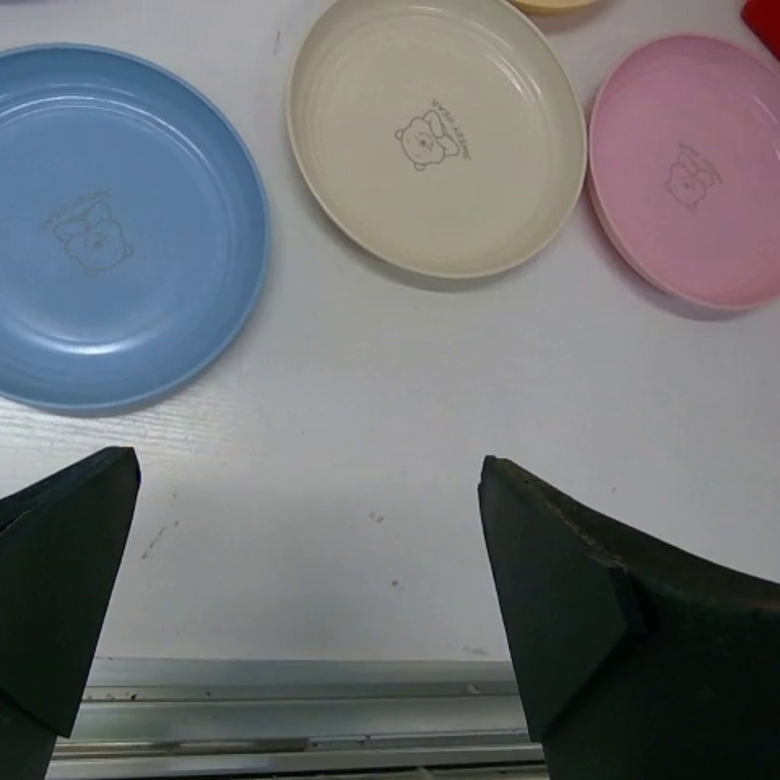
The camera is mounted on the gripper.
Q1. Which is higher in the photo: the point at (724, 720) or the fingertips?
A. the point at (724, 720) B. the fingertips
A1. B. the fingertips

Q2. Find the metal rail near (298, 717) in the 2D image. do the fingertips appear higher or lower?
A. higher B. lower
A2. A. higher

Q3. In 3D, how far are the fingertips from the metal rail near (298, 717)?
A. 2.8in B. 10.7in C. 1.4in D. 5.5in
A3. B. 10.7in

